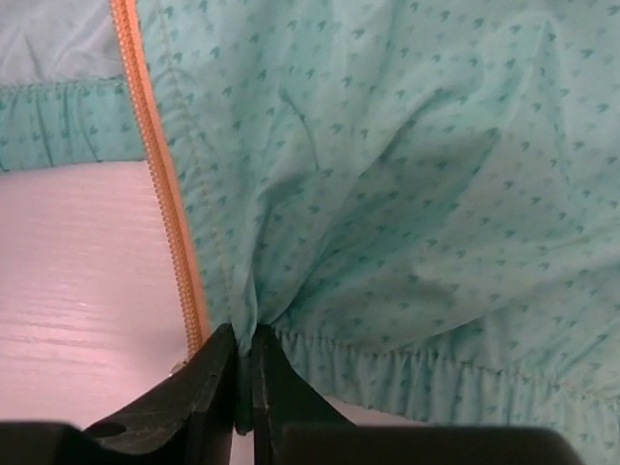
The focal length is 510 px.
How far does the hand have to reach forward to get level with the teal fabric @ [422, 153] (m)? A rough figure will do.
That'd be 0.03 m.

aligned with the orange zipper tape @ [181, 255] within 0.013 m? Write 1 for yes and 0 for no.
0

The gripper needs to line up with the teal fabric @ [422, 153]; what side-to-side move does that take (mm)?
That's 46 mm right.

